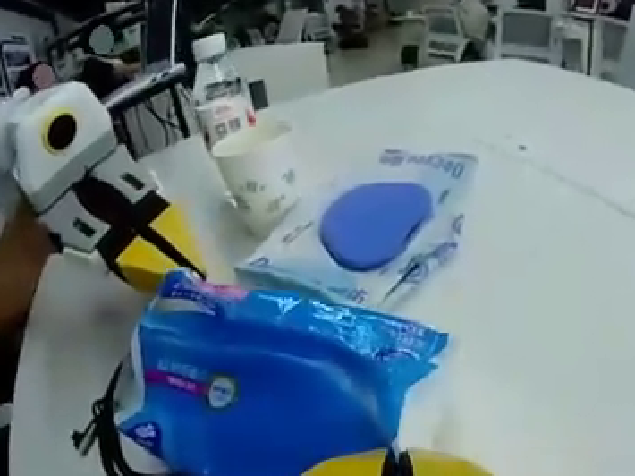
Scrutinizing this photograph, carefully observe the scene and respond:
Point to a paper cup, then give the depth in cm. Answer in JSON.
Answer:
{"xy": [256, 172], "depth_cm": 29.6}

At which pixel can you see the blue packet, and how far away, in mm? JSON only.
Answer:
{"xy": [270, 396], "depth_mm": 126}

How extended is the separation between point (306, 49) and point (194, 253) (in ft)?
6.86

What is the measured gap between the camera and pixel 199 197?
44.9 centimetres

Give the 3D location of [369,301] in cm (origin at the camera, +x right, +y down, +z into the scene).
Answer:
(3.1, 3.8, 22.2)

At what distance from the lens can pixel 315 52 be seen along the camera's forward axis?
6.584 ft

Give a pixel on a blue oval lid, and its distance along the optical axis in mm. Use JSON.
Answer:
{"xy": [376, 224], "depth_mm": 289}

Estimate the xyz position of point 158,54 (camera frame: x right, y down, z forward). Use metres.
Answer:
(-0.378, -0.420, 0.741)

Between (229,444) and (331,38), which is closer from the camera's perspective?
(229,444)

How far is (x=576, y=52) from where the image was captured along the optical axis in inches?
84.65

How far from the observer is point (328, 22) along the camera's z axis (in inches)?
189.75

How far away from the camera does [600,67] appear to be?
178.1 cm

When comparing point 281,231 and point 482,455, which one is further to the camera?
point 281,231

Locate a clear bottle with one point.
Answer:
[215, 90]

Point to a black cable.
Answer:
[120,475]

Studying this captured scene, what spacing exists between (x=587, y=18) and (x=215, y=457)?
3.57 metres

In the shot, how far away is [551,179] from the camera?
32.4cm

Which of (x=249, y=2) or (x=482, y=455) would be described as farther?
(x=249, y=2)

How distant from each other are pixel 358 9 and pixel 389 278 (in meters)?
5.57

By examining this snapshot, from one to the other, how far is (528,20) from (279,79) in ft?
6.34

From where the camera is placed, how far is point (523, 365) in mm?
175

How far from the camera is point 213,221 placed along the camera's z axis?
38.9 cm
